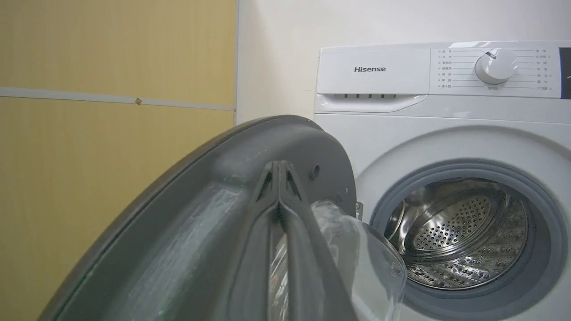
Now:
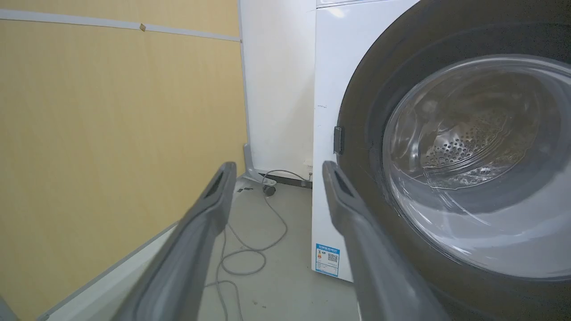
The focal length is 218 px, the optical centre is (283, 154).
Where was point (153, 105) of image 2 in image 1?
[140, 174]
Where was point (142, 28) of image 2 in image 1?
[137, 102]
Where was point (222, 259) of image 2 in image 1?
out of view
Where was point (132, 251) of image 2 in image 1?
out of view
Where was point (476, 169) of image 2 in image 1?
[467, 253]
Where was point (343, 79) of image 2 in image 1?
hidden
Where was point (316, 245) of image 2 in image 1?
out of view
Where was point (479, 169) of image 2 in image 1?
[469, 254]
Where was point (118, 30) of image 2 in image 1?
[113, 104]
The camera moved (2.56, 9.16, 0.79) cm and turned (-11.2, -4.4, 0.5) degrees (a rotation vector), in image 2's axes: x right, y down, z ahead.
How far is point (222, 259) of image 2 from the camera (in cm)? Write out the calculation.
Same point in image 1: out of view, so can't triangulate
Depth by eye ≈ 78.4 cm
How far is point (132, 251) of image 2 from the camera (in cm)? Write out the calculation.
Same point in image 1: out of view, so can't triangulate
Depth by eye ≈ 71.3 cm
